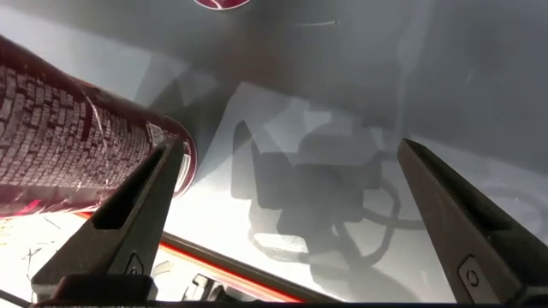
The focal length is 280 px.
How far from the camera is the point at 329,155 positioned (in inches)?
7.44

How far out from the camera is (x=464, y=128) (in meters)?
0.175

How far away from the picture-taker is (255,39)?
8.06 inches

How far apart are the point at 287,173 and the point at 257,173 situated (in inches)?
0.83

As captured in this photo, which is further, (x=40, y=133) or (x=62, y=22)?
(x=62, y=22)

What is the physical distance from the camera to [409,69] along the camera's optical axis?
0.186 m

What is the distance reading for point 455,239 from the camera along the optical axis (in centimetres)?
8.5

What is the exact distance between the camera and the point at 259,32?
0.205 metres

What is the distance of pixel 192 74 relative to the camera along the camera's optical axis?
8.32 inches

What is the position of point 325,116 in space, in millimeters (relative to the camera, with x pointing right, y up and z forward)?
(36, 25, 190)

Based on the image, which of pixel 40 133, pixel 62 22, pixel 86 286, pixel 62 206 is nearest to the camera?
pixel 86 286

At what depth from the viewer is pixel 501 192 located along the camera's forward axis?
169mm

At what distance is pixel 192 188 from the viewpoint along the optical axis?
20.6 cm

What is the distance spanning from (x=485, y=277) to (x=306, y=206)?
123mm

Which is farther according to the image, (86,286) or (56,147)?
(56,147)

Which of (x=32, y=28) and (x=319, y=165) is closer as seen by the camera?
(x=319, y=165)

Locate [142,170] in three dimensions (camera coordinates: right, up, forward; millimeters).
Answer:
(-46, -6, 98)

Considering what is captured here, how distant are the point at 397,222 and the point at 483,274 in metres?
0.111

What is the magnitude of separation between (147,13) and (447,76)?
229mm

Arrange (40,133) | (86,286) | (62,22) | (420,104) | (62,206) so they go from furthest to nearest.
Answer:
1. (62,22)
2. (420,104)
3. (62,206)
4. (40,133)
5. (86,286)

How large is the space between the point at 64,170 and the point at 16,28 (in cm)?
23.6

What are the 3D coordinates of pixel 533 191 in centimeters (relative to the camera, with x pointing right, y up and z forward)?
(15.5, -2.2, 16.6)

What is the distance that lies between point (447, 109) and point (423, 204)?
103mm
